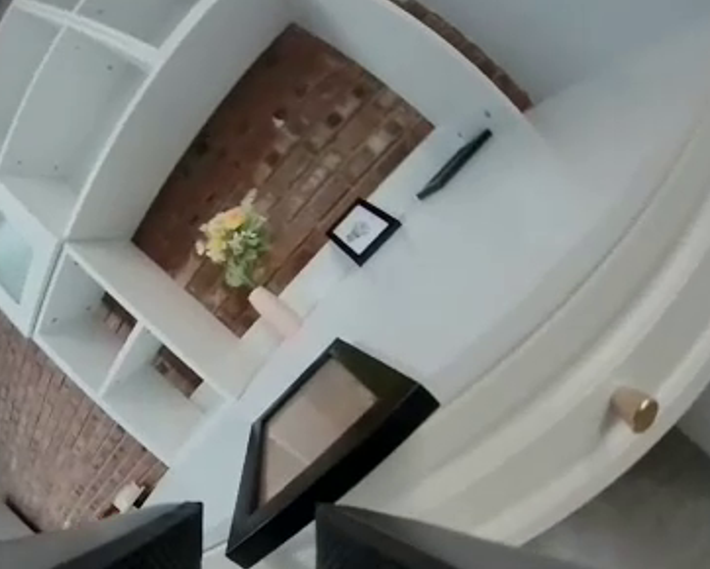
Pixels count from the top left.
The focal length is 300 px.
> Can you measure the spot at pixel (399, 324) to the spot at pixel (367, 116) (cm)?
66.7 cm
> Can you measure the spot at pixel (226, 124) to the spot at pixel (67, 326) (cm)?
68.1 cm
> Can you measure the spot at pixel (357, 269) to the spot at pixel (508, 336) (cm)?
46.3 cm
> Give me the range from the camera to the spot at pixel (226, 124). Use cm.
70.7 cm
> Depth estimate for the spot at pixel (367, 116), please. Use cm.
73.8 cm
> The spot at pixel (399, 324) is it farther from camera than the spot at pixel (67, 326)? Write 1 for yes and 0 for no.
0
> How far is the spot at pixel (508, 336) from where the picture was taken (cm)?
13.4 cm
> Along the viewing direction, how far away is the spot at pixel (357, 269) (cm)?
59.0 cm
